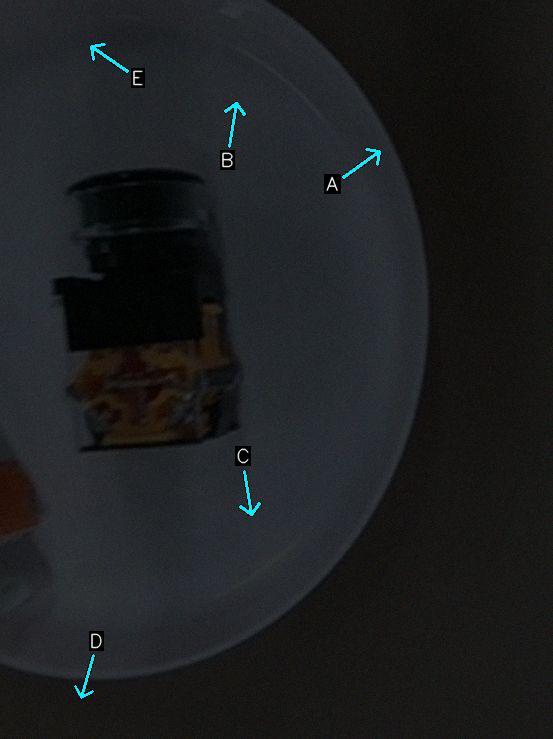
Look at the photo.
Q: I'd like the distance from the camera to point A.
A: 23.1 centimetres
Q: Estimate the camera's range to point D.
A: 27.1 centimetres
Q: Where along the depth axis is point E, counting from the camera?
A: 26.2 centimetres
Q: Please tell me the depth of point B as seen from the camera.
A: 25.1 centimetres
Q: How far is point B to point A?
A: 4.4 centimetres
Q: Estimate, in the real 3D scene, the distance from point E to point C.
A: 13.3 centimetres
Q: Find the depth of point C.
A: 25.2 centimetres
